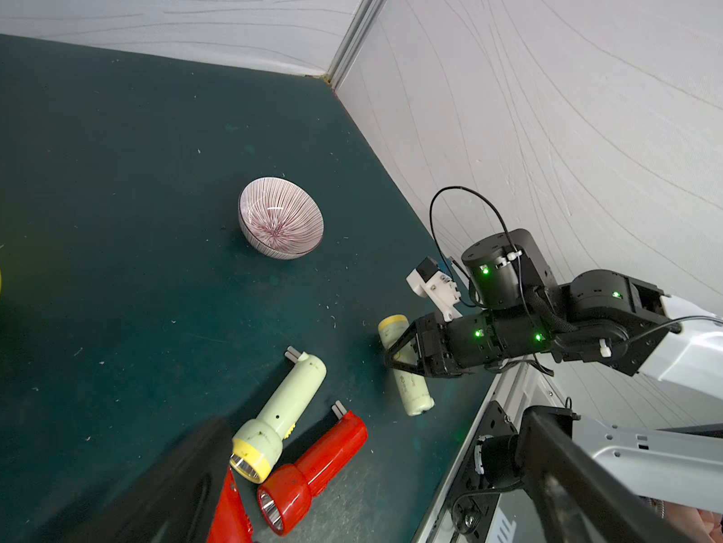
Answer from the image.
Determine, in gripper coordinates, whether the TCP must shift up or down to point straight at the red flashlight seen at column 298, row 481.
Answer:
Down.
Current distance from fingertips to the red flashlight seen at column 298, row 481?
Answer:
Around 24.0 cm.
